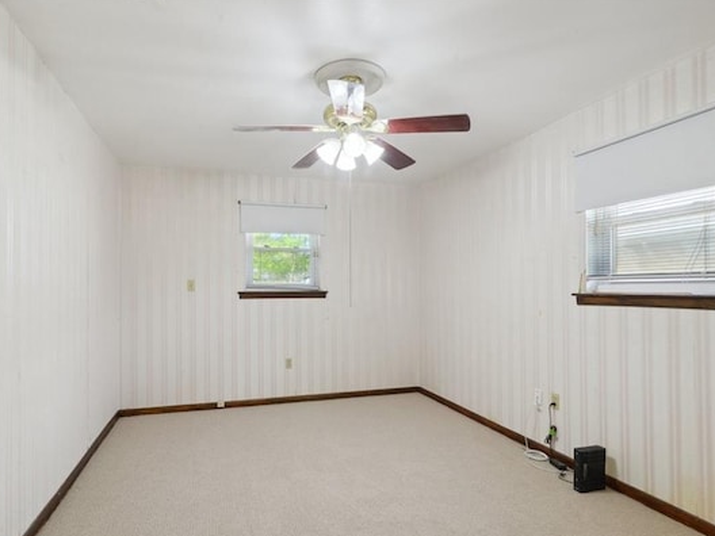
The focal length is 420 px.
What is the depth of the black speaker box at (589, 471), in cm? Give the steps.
Edges: (589, 445), (589, 492)
True span ~ 27.2 cm
Span in pixels = 492 - 445 = 47 px
Distance from the camera = focal length * true span / span in pixels = 420 * 27.2 / 47 = 243.1 cm
